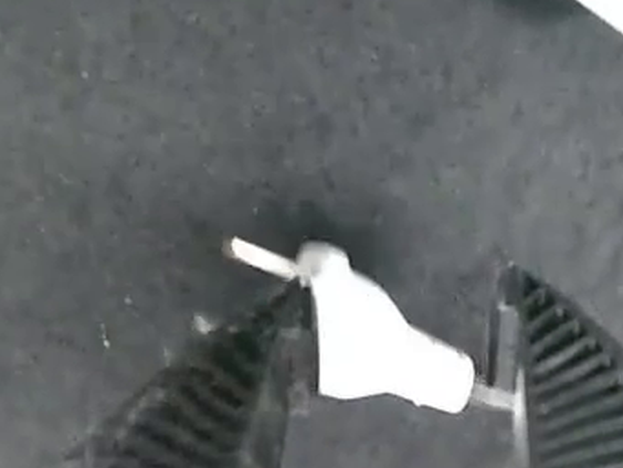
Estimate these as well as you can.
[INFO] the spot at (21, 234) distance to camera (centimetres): 14
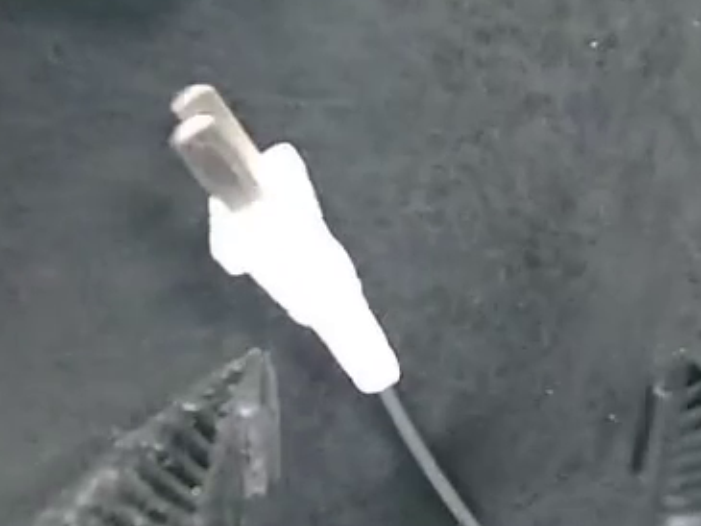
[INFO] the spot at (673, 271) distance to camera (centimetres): 16
